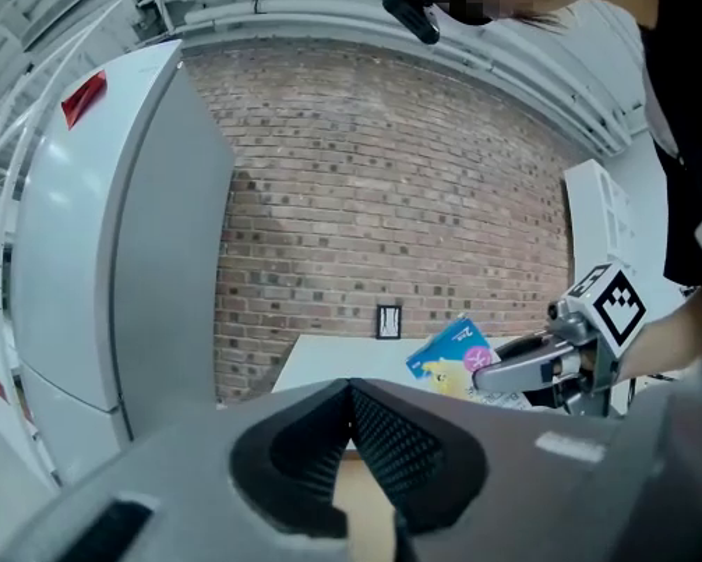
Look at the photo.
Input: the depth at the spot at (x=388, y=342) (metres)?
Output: 0.857 metres.
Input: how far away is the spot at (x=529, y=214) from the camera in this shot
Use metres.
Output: 1.043 metres.
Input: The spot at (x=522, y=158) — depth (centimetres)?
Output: 104.6 centimetres.
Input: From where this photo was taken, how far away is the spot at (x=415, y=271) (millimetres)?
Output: 935 millimetres.
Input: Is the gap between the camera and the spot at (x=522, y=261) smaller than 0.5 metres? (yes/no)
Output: No.
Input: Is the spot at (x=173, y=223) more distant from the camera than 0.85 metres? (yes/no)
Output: No.
